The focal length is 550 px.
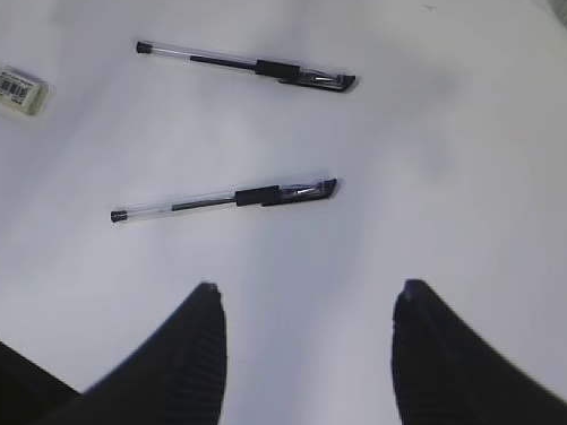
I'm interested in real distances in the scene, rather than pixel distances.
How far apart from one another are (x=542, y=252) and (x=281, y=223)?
174 mm

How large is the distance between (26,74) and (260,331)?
24.1 centimetres

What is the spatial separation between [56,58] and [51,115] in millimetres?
41

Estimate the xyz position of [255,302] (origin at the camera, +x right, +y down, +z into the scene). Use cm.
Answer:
(-1.9, 6.0, 37.4)

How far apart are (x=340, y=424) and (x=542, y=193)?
20.1 centimetres

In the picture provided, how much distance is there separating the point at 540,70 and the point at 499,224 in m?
0.109

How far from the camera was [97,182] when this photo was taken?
387 millimetres

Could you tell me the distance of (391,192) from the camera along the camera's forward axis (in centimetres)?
37.1

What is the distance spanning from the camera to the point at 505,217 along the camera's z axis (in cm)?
36.4

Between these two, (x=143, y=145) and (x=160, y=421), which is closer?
(x=160, y=421)

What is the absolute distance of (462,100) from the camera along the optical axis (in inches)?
14.57

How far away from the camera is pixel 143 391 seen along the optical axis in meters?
0.079

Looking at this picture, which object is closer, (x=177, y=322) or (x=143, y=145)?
(x=177, y=322)

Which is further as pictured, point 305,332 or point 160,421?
point 305,332

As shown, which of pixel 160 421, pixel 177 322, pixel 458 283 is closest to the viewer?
pixel 160 421

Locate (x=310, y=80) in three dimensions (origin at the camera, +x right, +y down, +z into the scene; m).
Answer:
(0.018, -0.090, 0.373)

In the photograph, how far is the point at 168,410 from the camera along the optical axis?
0.252 feet

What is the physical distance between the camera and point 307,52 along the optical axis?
0.380m

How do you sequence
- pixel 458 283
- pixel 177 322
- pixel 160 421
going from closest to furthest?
pixel 160 421
pixel 177 322
pixel 458 283

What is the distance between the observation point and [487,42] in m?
0.371

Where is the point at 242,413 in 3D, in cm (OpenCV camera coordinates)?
(-2.6, 13.0, 37.2)

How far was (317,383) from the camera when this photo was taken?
369 mm

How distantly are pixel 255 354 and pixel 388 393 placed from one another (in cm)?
9.0
